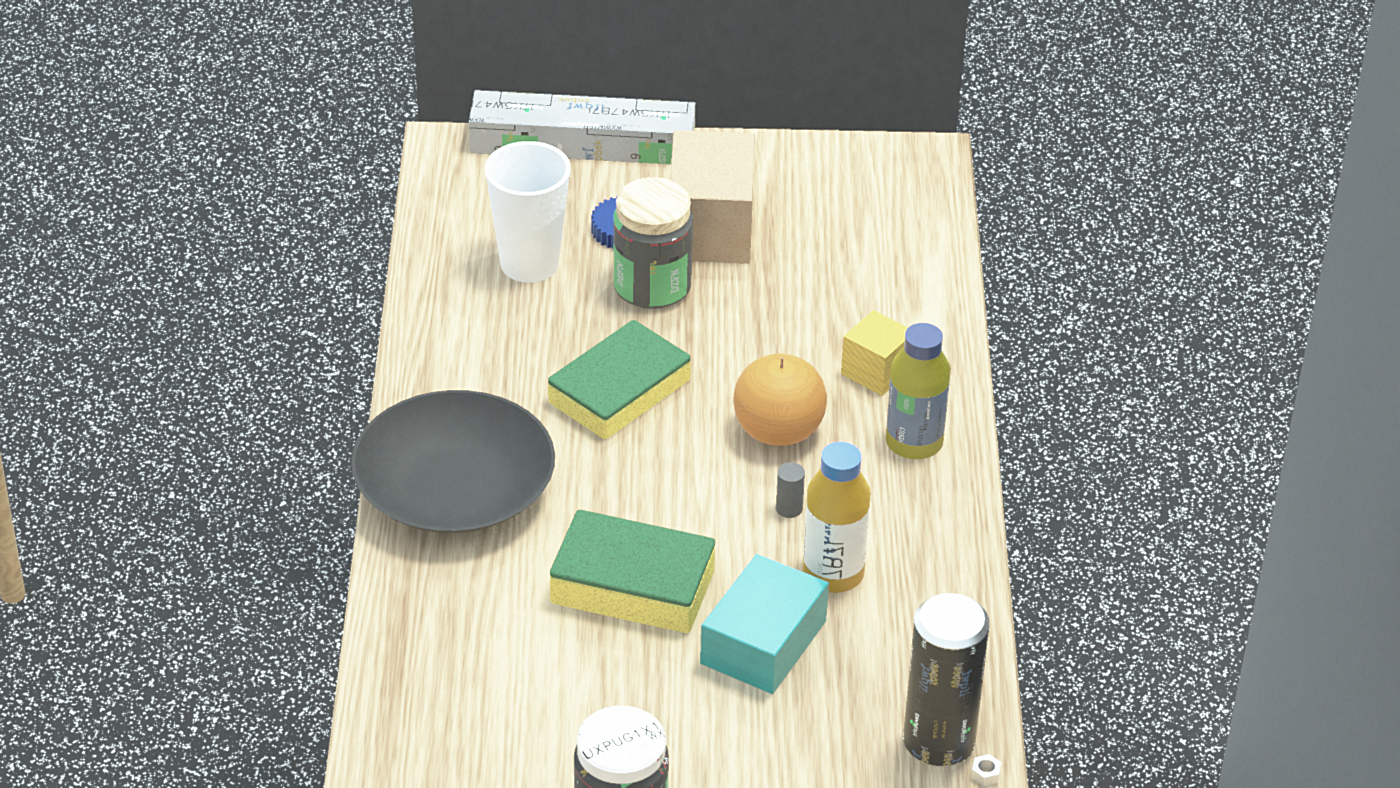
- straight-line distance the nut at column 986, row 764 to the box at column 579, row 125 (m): 0.77
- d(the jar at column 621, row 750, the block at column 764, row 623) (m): 0.23
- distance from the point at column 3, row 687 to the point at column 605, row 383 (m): 1.26
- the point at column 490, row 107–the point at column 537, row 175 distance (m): 0.15
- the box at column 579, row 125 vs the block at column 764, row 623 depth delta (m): 0.45
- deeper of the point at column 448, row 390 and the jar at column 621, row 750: point at column 448, row 390
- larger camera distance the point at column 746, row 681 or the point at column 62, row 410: point at column 62, row 410
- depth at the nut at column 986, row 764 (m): 2.31
